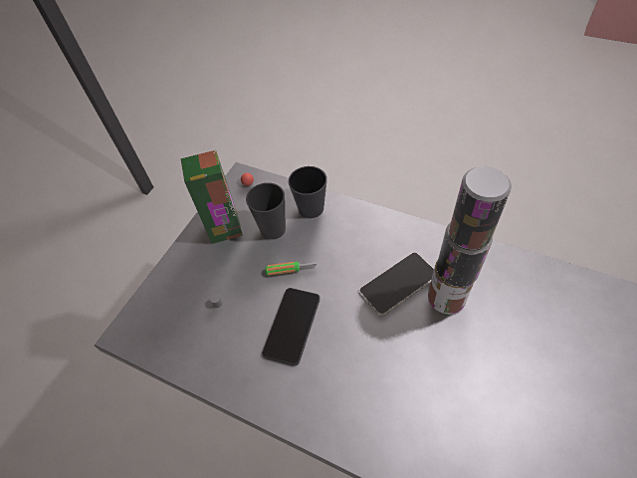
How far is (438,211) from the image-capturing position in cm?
218.6

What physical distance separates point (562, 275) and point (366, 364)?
0.442m

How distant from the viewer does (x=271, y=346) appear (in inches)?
34.28

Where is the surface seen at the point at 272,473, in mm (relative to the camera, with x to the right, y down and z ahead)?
(-158, 803, 1570)

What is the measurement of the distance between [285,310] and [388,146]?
1737mm

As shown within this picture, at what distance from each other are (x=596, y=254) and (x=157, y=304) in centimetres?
185.8

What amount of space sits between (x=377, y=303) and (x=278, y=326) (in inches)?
7.91

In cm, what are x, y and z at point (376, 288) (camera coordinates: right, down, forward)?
(11.8, 10.0, 92.8)

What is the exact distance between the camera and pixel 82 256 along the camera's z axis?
7.135 feet

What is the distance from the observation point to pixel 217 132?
2630 millimetres

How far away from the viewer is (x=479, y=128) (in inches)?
98.44

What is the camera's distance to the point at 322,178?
3.343ft

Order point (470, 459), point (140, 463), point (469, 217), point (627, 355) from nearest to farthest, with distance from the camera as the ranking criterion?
point (469, 217) < point (470, 459) < point (627, 355) < point (140, 463)

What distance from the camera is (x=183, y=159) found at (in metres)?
0.904

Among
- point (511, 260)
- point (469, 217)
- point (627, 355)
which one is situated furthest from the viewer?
point (511, 260)

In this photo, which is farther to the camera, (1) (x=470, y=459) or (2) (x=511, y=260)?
(2) (x=511, y=260)

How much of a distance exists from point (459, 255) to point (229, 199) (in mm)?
470

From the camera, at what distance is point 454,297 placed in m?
0.833

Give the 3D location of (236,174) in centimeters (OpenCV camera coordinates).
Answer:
(-20.7, -16.2, 115.6)

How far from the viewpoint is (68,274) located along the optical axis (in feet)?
6.953

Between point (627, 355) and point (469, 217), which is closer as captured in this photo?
point (469, 217)

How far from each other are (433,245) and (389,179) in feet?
4.523
